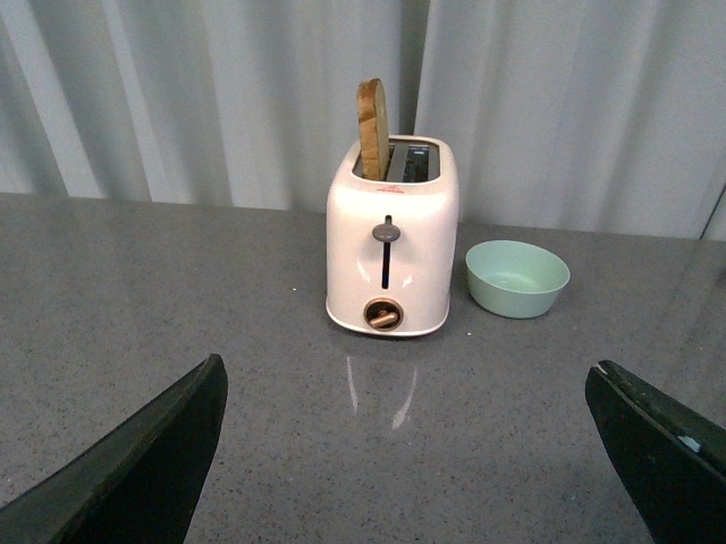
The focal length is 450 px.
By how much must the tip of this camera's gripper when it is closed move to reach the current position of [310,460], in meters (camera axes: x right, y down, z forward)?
(-0.050, 0.121, 0.252)

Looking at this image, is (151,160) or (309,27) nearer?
(309,27)

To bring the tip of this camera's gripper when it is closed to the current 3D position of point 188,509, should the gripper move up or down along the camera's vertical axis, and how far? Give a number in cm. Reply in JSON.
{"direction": "down", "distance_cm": 2.3}

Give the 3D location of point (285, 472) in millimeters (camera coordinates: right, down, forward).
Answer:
(-59, 148, 344)

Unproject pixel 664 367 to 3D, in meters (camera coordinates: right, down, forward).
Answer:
(0.305, 0.090, 0.453)

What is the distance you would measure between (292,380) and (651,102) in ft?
1.994

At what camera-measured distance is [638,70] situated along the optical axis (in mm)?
601

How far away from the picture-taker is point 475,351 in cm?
46.8

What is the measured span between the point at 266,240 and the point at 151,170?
24.7 cm

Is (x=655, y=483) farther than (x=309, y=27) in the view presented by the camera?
No

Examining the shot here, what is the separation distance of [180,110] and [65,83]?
0.585ft

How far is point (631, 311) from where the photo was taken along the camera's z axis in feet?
1.763

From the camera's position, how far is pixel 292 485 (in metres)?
0.334

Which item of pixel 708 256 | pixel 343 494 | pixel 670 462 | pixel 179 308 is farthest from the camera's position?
pixel 708 256

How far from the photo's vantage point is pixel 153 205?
80.1cm

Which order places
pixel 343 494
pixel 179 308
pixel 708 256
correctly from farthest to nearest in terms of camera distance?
pixel 708 256, pixel 179 308, pixel 343 494

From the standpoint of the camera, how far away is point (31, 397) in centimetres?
40.7

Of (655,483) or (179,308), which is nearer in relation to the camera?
(655,483)

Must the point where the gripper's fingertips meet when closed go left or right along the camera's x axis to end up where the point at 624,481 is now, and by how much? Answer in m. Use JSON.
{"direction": "right", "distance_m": 0.043}

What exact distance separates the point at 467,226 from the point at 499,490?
0.484m

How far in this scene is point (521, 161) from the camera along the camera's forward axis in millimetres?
677

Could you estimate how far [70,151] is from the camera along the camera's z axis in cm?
74.6

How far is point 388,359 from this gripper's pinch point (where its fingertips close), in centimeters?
35.9

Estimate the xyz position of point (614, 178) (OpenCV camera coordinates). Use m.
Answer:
(0.381, -0.152, 0.681)

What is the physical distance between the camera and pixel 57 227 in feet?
2.347

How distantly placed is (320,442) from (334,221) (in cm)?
19.5

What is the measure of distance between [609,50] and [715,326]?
374mm
